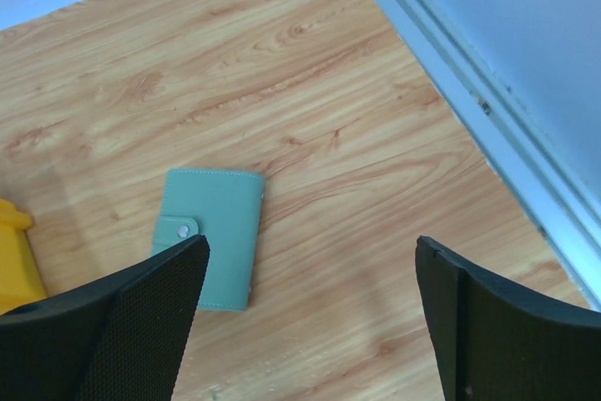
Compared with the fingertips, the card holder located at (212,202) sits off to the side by 3.1 inches left.
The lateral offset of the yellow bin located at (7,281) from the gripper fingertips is 8.5 inches left.
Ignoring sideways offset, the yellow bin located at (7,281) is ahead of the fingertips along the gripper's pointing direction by 1.4 inches.
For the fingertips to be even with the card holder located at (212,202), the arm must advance 3.6 inches.
